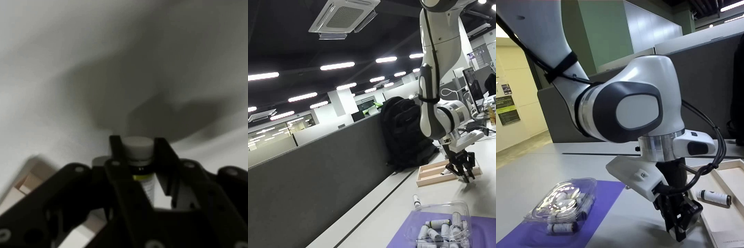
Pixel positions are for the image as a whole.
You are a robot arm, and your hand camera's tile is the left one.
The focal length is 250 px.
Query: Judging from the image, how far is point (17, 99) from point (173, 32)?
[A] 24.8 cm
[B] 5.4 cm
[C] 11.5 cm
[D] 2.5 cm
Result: [C] 11.5 cm
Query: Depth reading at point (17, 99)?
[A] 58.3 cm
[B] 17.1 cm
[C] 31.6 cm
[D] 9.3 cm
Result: [B] 17.1 cm
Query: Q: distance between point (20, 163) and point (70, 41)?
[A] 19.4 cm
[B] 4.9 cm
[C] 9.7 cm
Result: [C] 9.7 cm
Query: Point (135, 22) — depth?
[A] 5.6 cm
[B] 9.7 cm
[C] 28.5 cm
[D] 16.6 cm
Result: [D] 16.6 cm
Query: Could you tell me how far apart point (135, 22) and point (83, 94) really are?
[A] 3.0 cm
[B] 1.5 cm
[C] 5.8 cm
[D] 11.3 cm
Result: [C] 5.8 cm
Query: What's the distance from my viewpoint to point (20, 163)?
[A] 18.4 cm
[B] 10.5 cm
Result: [A] 18.4 cm
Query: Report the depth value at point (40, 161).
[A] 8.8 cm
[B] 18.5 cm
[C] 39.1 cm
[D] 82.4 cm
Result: [B] 18.5 cm
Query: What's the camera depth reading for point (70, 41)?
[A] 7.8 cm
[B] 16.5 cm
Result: [B] 16.5 cm
